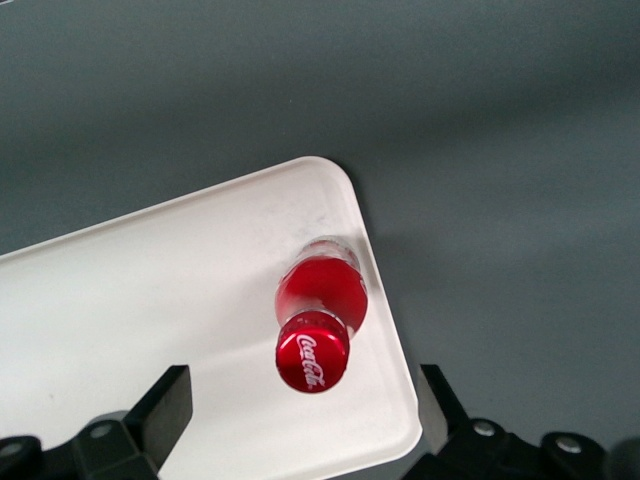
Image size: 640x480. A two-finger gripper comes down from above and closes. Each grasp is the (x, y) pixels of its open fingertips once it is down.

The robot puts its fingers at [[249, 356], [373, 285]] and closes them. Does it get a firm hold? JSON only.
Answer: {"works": true}

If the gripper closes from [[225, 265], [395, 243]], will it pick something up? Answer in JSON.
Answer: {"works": false, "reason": "misses"}

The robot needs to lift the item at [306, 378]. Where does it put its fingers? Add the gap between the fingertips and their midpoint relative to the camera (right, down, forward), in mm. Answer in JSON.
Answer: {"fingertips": [[258, 323], [372, 334]], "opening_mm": 47, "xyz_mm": [-4, 37, 161]}

